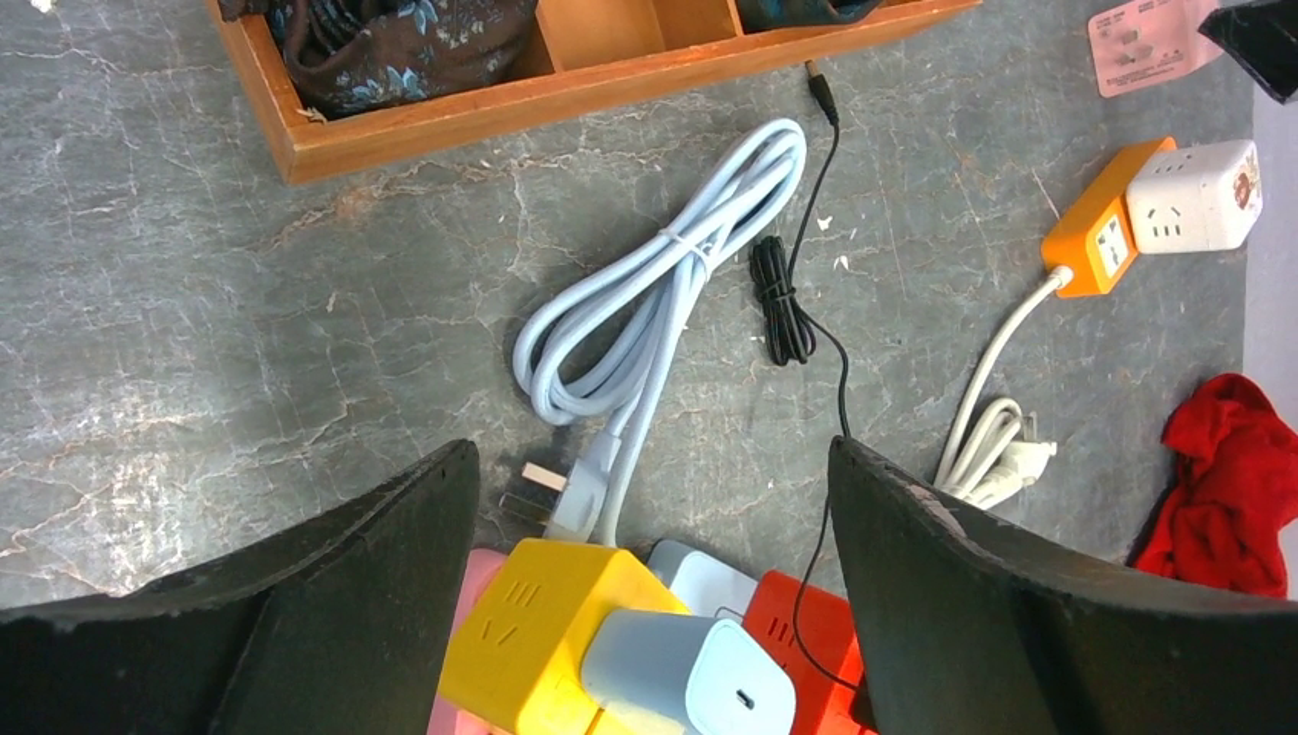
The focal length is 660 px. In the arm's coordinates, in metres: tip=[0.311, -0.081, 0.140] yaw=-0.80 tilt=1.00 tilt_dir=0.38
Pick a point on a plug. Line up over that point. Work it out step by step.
Plug: pixel (583, 489)
Going straight down, the gripper lands at: (484, 419)
Error right in the picture ≈ 0.029 m
Error up in the picture ≈ -0.025 m
Picture right, in the arm's axes = (cos(yaw), sin(yaw)) = (cos(-0.80), sin(-0.80)) = (0.697, -0.717)
Picture up, in the arm's axes = (-sin(yaw), cos(yaw)) = (0.717, 0.697)
Move = error right · picture right + error up · picture up = 0.029 · (0.697, -0.717) + (-0.025) · (0.717, 0.697) = (0.002, -0.038) m
New position = tip + move = (0.311, -0.081) + (0.002, -0.038) = (0.313, -0.119) m
Distance to move = √(0.002² + (-0.038)²) = 0.038 m
Lined up already (within 0.02 m)? 0.038 ≥ 0.02, so no
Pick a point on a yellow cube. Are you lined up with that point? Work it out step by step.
Yellow cube: pixel (521, 642)
Going straight down, the gripper lands at: (484, 419)
Error right in the picture ≈ -0.011 m (measured in the arm's xy plane; from this camera angle, the point appears right of the landing spot)
Error up in the picture ≈ -0.060 m
Picture right, in the arm's axes = (cos(yaw), sin(yaw)) = (cos(-0.80), sin(-0.80)) = (0.697, -0.717)
Picture up, in the arm's axes = (-sin(yaw), cos(yaw)) = (0.717, 0.697)
Move = error right · picture right + error up · picture up = -0.011 · (0.697, -0.717) + (-0.060) · (0.717, 0.697) = (-0.051, -0.034) m
New position = tip + move = (0.311, -0.081) + (-0.051, -0.034) = (0.260, -0.115) m
Distance to move = √((-0.051)² + (-0.034)²) = 0.061 m
Lined up (within 0.02 m)? 0.061 ≥ 0.02, so no
